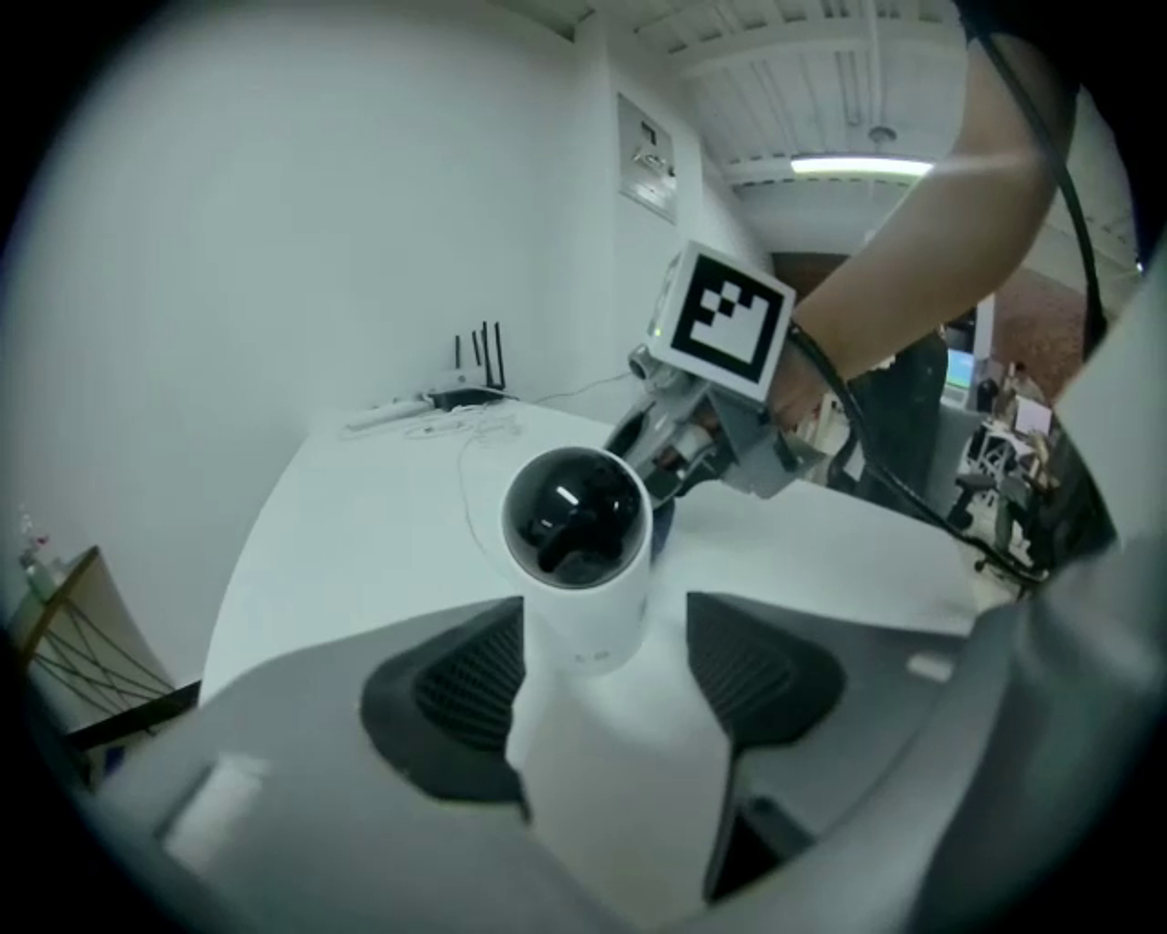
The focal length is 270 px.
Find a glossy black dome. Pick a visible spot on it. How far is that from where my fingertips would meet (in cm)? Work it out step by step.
Where the fingertips would meet: at (612, 589), depth ~ 11.0 cm
Glossy black dome: at (573, 511), depth ~ 10.2 cm
Ahead = object depth - fingertip depth = 10.2 - 11.0 = -0.8 cm
Right of the fingertips ~ -1.5 cm
Down from the fingertips ~ -3.5 cm
Total distance = sqrt(ahead**2 + right**2 + down**2) = sqrt((-0.8)**2 + (-1.5)**2 + (-3.5)**2) = 3.9 cm
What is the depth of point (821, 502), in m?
0.256
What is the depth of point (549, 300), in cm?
102.9
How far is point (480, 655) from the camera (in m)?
0.061
